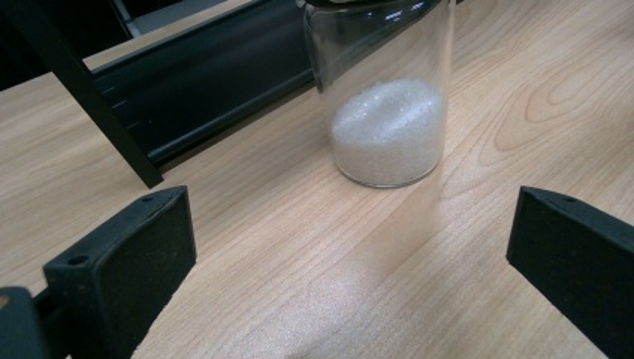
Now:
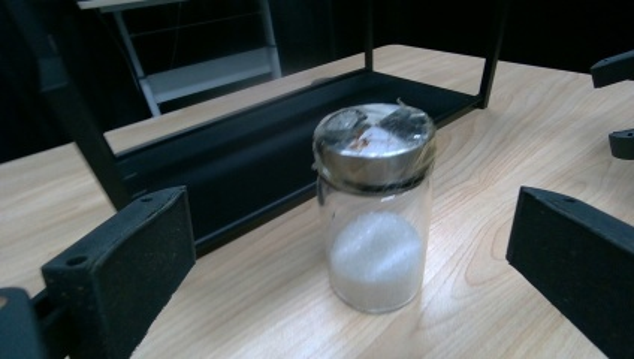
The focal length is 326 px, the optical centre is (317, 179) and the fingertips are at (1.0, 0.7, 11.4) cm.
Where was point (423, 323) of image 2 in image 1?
[447, 193]
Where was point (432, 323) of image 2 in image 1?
[458, 191]
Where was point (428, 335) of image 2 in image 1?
[453, 204]
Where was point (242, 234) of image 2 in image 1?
[235, 130]
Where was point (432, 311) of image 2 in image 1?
[457, 180]
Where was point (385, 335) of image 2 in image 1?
[401, 209]
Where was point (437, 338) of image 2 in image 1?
[464, 206]
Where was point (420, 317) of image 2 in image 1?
[443, 187]
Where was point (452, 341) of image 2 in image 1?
[482, 207]
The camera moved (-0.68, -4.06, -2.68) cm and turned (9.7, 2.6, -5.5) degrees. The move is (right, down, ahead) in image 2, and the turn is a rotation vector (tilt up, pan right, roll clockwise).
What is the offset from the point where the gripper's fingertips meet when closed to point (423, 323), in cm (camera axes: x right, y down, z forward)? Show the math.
Match in image 1: (447, 193)
Lens distortion: small
Corrected for the turn = (447, 193) rotated by (-9.7, -2.6, 5.5) degrees = (429, 260)
Disparity in y = 260 - 323 = -63 px
Pixels from centre = 260 - 179 = 81 px
Depth = (focal length · move down - pixels from centre · move ahead) / disparity = (326 · (-4.06) - 81 · (-2.68)) / (-63) = (-1323.56 - (-217.08)) / (-63) = -1106.48 / (-63) = 17.6 cm
Right of the camera = (x - centre x) · depth / focal length = (423 - 317) · 17.6 / 326 = 5.7 cm
Down from the camera = (y - centre y) · depth / focal length = (323 - 179) · 17.6 / 326 = 7.8 cm
From the fingertips = (right, down, depth) - fingertips = (5.7, 7.8, 17.6) - (1.0, 0.7, 11.4) = (4.7, 7.1, 6.2) cm
Between the fingers? no
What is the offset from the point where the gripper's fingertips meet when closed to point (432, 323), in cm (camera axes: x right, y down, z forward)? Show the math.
Match in image 1: (458, 191)
Lens distortion: small
Corrected for the turn = (458, 191) rotated by (-9.7, -2.6, 5.5) degrees = (439, 259)
Disparity in y = 259 - 323 = -64 px
Pixels from centre = 259 - 179 = 80 px
Depth = (focal length · move down - pixels from centre · move ahead) / disparity = (326 · (-4.06) - 80 · (-2.68)) / (-64) = (-1323.56 - (-214.4)) / (-64) = -1109.16 / (-64) = 17.3 cm
Right of the camera = (x - centre x) · depth / focal length = (432 - 317) · 17.3 / 326 = 6.1 cm
Down from the camera = (y - centre y) · depth / focal length = (323 - 179) · 17.3 / 326 = 7.6 cm
From the fingertips = (right, down, depth) - fingertips = (6.1, 7.6, 17.3) - (1.0, 0.7, 11.4) = (5.1, 6.9, 5.9) cm
Between the fingers? no
